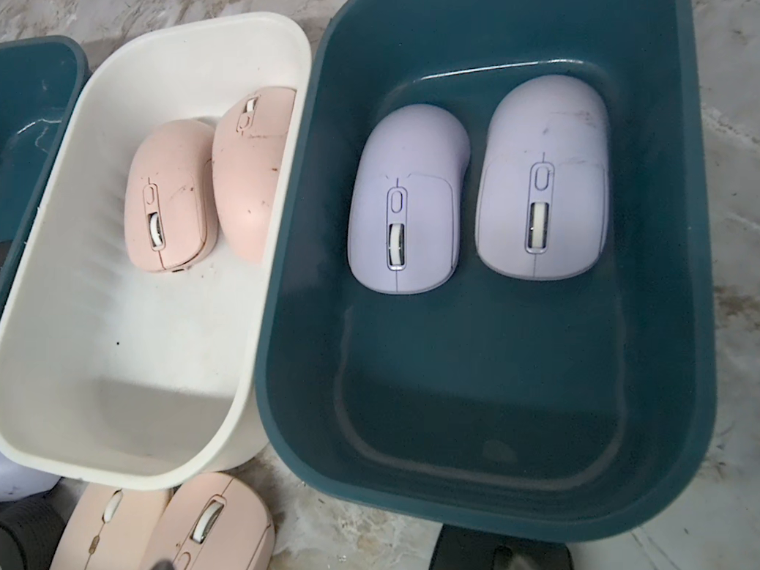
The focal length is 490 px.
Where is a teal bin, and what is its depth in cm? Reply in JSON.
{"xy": [502, 405], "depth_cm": 22.9}
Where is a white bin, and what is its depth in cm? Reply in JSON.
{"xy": [121, 362], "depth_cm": 31.7}
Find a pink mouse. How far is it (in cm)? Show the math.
Position in the image: (248, 142)
Endpoints: (230, 242), (260, 89)
Apparent size = √((260 - 230)² + (242 - 89)²) = 156 px
True size ≈ 9.4 cm
Distance = focal length · true size / apparent size = 490 · 9.4 / 156 = 29.5 cm
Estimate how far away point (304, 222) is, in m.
0.23
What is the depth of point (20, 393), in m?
0.27
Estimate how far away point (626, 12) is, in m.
0.23
